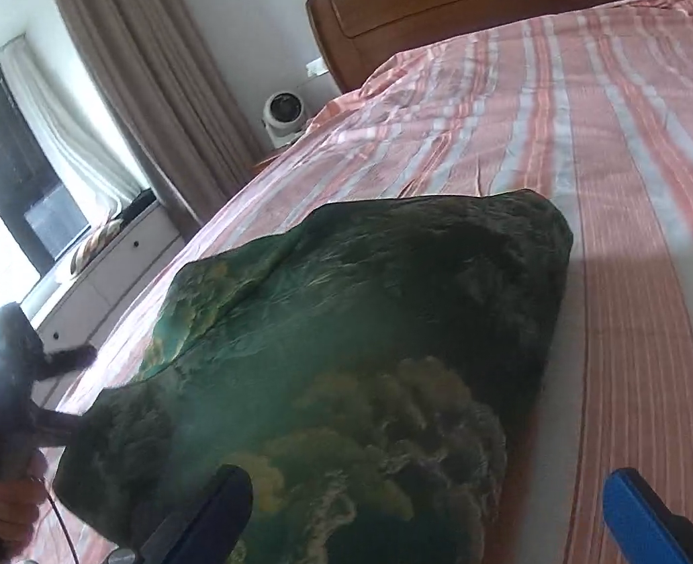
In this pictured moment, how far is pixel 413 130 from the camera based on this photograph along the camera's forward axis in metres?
0.900

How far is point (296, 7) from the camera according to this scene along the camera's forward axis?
1.760 m

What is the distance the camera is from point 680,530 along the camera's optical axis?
5.4 centimetres

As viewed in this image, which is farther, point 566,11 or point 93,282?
point 93,282

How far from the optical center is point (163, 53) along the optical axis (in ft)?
6.178

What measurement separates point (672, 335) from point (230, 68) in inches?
98.94

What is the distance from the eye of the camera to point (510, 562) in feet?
0.526

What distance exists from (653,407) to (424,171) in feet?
1.786

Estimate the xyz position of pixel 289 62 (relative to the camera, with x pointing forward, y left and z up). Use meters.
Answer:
(1.986, 0.348, 1.179)

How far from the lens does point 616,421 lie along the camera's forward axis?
19.5 centimetres

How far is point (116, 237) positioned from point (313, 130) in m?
1.111

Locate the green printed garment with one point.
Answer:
(346,425)

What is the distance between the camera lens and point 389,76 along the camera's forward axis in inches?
60.56

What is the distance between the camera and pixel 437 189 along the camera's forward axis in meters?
0.582

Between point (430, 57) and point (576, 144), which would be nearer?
point (576, 144)

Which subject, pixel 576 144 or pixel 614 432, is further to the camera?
pixel 576 144

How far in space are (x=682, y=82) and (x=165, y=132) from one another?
7.038 feet

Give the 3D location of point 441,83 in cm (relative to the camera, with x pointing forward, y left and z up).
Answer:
(113.8, -25.8, 61.7)
